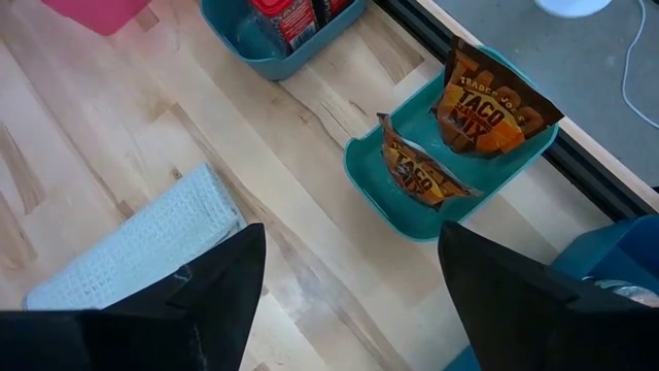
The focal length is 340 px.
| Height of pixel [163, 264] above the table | 2.6 centimetres |
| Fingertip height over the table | 20.8 centimetres |
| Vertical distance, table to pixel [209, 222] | 3.1 centimetres |
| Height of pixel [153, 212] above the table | 2.1 centimetres |
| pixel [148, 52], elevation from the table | 0.0 centimetres |
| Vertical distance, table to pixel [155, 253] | 2.5 centimetres |
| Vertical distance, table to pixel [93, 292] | 2.7 centimetres |
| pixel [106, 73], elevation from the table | 0.0 centimetres |
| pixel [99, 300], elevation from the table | 2.7 centimetres |
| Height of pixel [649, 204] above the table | 1.6 centimetres |
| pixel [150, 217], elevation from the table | 2.1 centimetres |
